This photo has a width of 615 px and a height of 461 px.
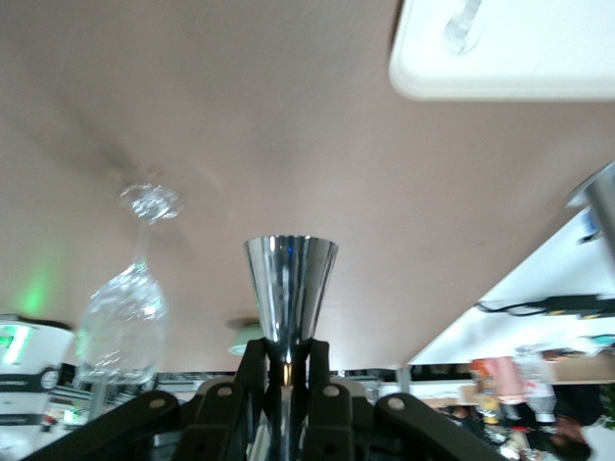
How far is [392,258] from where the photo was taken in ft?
1.958

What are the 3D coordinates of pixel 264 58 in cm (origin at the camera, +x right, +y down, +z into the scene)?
(-3.2, -12.8, 28.2)

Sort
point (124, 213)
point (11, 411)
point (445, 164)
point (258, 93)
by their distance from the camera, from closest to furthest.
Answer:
point (258, 93)
point (445, 164)
point (124, 213)
point (11, 411)

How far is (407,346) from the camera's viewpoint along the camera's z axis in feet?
3.871

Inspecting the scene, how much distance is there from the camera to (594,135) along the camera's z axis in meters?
0.360

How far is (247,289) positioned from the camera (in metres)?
0.702

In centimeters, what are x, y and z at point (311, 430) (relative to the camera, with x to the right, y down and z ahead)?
(0.1, 4.9, 9.2)

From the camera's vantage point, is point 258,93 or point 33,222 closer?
point 258,93

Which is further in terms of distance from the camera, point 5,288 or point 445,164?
point 5,288

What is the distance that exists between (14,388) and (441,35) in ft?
3.292

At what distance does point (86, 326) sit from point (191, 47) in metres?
0.274

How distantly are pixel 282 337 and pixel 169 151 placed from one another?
280 mm

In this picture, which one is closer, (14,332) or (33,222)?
(33,222)

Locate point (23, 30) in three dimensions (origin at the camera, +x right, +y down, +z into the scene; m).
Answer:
(-0.194, -0.136, 0.260)

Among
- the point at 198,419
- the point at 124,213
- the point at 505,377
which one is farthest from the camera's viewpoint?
the point at 505,377

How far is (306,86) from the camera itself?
0.304 m

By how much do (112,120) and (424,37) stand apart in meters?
0.265

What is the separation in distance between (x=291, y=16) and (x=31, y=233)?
45.9 cm

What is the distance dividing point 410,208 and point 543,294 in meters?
0.496

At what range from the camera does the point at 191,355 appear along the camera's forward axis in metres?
1.225

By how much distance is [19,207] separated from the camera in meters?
0.448

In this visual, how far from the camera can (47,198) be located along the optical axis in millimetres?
431

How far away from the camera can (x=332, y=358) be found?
4.309 feet
